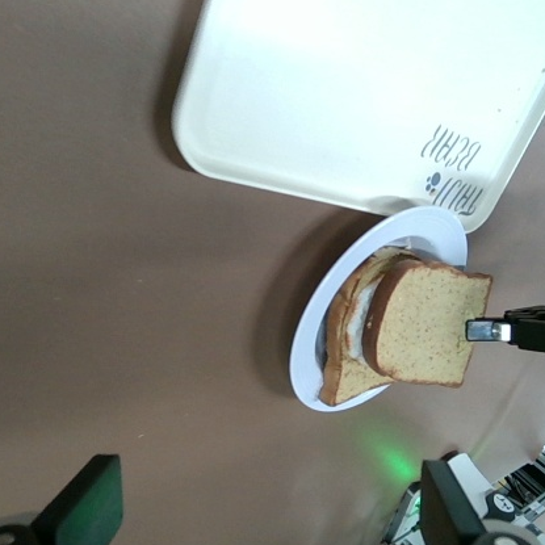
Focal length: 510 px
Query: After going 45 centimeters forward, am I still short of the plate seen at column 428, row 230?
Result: no
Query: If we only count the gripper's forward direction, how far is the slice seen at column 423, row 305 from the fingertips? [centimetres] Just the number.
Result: 30.0
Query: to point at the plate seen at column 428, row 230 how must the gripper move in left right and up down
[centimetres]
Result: right by 12.0; up by 9.4
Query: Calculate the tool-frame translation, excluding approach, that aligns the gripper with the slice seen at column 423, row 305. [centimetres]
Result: right by 11.8; up by 2.6
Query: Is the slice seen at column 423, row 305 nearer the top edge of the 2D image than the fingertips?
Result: yes
